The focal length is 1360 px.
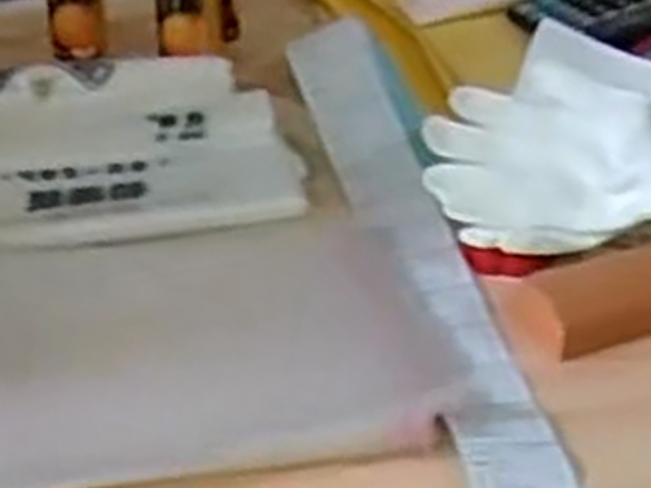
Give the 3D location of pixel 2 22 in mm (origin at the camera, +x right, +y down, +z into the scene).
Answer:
(-275, -189, 1141)

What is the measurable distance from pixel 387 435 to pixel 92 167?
340mm

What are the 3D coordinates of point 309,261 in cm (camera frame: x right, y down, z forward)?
(-1.2, 1.2, 90.3)

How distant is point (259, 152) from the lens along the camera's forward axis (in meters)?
1.00

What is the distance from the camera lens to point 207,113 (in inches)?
40.30

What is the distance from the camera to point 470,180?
92.9 cm

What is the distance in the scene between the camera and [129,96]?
102.8cm

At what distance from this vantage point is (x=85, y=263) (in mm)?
878

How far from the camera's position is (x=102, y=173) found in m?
0.98

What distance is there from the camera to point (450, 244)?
0.93 metres

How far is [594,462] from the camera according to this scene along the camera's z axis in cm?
77.7

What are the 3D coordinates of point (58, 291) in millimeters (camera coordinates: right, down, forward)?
(-171, 31, 856)

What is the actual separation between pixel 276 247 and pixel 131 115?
0.18 metres

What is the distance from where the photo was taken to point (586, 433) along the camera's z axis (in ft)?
2.61
